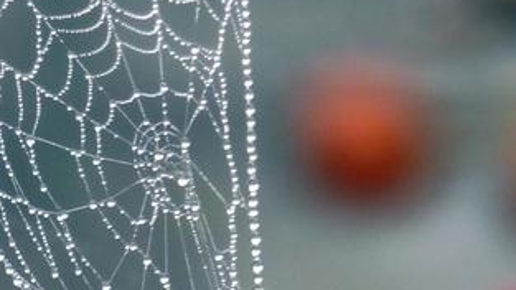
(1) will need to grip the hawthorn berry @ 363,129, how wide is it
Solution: Side to side, the width of the hawthorn berry @ 363,129 is about 0.4 in.
